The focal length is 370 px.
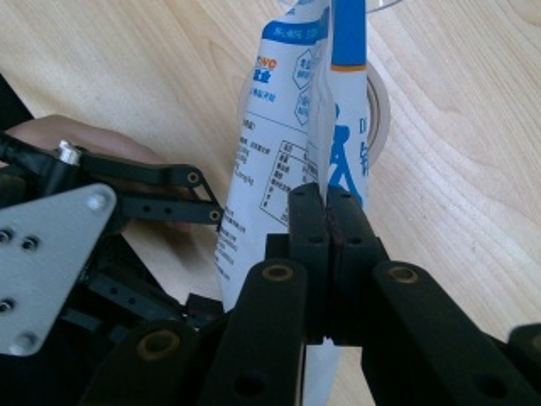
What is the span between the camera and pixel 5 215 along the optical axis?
117 mm

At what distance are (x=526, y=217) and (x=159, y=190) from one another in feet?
0.909

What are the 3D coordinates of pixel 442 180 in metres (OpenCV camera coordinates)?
(0.135, -0.018, 0.281)

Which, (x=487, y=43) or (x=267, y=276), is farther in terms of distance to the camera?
(x=487, y=43)

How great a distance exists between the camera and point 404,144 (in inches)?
11.02

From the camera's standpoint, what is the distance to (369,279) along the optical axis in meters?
0.076

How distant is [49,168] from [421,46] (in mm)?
266

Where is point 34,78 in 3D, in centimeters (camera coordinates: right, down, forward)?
(-17.5, -9.2, 28.0)

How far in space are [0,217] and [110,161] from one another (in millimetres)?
57

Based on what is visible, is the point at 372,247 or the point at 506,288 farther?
the point at 506,288

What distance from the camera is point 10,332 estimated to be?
123mm

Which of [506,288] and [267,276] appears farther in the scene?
[506,288]

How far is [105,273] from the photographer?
0.181m

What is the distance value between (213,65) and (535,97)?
0.829ft

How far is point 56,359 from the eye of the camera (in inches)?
11.44

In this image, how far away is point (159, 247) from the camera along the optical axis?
0.927 feet

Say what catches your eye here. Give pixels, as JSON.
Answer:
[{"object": "ring", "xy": [381, 102]}]

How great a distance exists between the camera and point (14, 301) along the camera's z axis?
0.122 metres
